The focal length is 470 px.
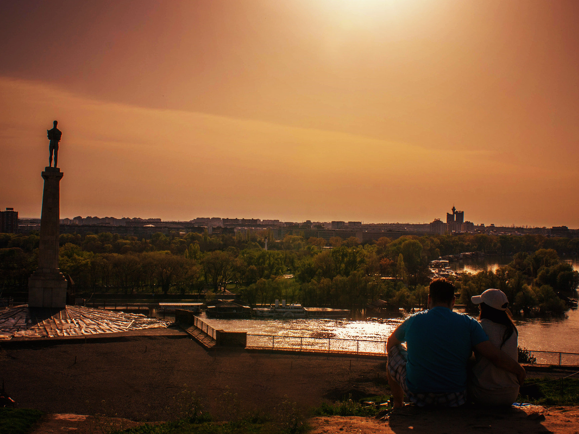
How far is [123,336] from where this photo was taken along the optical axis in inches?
630

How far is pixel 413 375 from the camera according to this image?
16.8ft

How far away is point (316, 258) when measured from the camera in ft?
188

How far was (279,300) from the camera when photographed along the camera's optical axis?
48.0m

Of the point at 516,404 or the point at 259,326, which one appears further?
the point at 259,326

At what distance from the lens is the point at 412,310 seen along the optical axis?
46.2 m

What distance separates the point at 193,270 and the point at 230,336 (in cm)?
3781

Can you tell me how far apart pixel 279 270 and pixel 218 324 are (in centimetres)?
2292

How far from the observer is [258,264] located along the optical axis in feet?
195

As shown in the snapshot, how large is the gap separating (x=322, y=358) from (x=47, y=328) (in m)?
9.62

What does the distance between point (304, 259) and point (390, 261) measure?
1831 centimetres

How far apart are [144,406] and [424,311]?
7019 mm

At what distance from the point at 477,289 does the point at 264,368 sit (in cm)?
4043

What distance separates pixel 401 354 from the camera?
5.43 meters

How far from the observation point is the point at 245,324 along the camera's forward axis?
125ft

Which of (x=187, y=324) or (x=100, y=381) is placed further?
(x=187, y=324)

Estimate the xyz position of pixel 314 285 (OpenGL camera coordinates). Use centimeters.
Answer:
(261, -709, -4906)

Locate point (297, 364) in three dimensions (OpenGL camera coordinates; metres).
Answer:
(0.22, -4.13, -13.28)

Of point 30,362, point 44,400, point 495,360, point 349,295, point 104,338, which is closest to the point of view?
point 495,360

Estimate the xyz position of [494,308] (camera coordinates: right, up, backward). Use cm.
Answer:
(214, -96, -486)

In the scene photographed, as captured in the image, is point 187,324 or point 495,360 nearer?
point 495,360

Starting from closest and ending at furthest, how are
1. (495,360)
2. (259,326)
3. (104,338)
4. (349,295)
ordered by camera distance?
(495,360)
(104,338)
(259,326)
(349,295)

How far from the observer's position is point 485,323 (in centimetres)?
491
